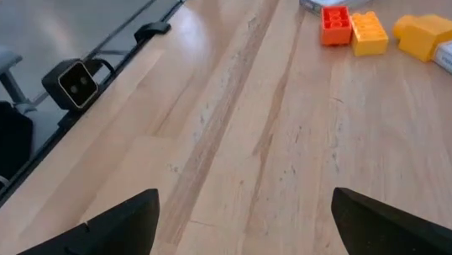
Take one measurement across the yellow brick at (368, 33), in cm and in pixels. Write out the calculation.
Actual size ≈ 3.3 cm
Opposite edges: (353, 35), (384, 32)
Size in the image = √((384 − 353)² + (35 − 32)²) = 31 px
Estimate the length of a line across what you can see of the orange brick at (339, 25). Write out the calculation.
Actual size ≈ 3.4 cm
Opposite edges: (321, 25), (350, 25)
Size in the image = 350 − 321 = 29 px
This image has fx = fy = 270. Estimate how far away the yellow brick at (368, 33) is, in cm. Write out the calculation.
Depth = focal length × actual size / size in the image = 270 × 3.3 / 31 = 28.7 cm
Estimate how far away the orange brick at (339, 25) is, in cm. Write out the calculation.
Depth = focal length × actual size / size in the image = 270 × 3.4 / 29 = 31.7 cm
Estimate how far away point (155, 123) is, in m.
0.299
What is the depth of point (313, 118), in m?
0.265
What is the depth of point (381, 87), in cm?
27.9
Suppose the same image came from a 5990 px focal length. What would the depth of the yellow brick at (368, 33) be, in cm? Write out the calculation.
Depth = focal length × actual size / size in the image = 5990 × 3.3 / 31 = 637.6 cm
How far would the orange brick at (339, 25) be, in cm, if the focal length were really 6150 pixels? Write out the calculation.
Depth = focal length × actual size / size in the image = 6150 × 3.4 / 29 = 721.0 cm
